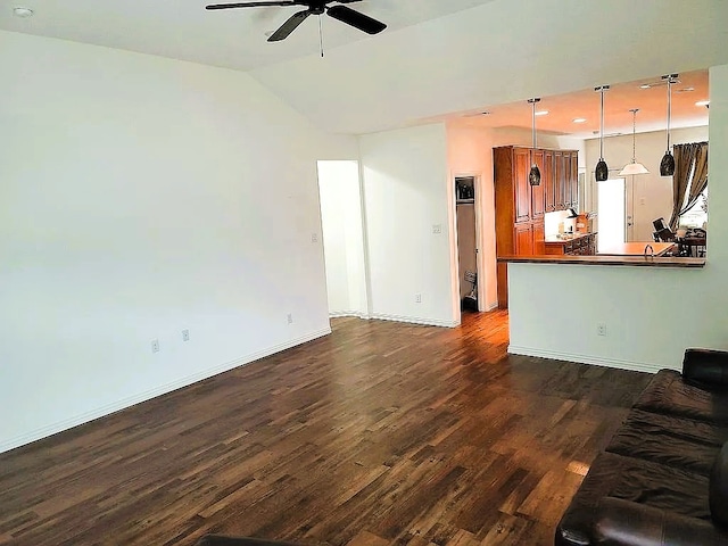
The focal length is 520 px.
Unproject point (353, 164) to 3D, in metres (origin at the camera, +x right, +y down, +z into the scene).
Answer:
(-0.15, -1.48, 7.17)

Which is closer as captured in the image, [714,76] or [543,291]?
[714,76]

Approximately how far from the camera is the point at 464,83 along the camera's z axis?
495 cm

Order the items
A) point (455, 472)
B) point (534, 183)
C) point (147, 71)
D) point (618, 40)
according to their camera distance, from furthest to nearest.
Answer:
point (534, 183)
point (147, 71)
point (618, 40)
point (455, 472)

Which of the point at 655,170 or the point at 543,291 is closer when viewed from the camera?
the point at 543,291

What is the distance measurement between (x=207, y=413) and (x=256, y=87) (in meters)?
3.44

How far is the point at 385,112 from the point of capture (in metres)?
5.84

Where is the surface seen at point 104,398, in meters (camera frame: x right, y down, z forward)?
(-2.25, 1.09, 4.54)

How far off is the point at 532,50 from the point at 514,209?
3293 millimetres

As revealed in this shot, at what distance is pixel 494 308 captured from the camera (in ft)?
25.1

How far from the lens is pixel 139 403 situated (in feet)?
15.6

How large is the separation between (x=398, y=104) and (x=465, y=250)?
2760mm

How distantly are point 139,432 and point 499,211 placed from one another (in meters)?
5.39

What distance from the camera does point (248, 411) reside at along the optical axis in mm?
4430

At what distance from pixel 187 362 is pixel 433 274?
318cm

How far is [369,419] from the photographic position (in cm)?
411

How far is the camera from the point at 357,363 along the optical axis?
5520 millimetres

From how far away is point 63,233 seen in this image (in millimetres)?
4219

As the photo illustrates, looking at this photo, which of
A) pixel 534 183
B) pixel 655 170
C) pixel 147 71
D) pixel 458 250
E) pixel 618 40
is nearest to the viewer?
pixel 618 40

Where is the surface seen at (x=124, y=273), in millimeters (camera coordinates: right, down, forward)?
(-2110, 5, 4625)

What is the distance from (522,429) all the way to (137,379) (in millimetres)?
3352

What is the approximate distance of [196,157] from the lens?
5.16 metres

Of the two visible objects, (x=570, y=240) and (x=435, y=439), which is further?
(x=570, y=240)
